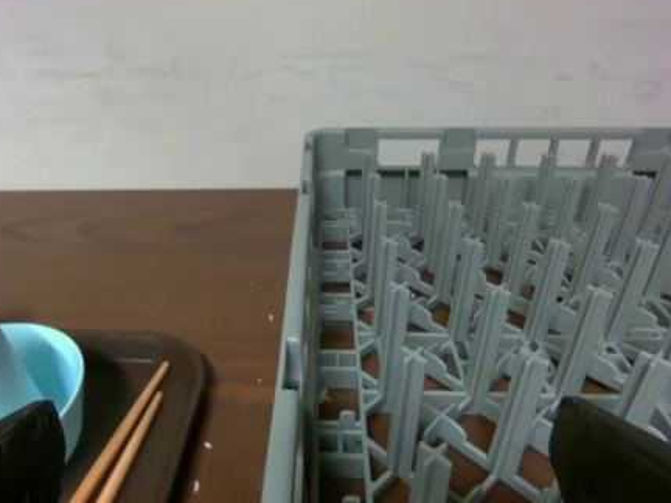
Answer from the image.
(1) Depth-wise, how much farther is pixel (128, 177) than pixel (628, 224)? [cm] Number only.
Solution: 15.0
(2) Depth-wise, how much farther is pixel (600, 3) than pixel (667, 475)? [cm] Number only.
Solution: 46.0
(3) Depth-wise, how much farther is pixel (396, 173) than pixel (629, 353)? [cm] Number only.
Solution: 16.8
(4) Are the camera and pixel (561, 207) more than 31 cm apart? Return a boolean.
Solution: True
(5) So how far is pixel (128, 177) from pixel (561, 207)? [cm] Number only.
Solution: 47.3
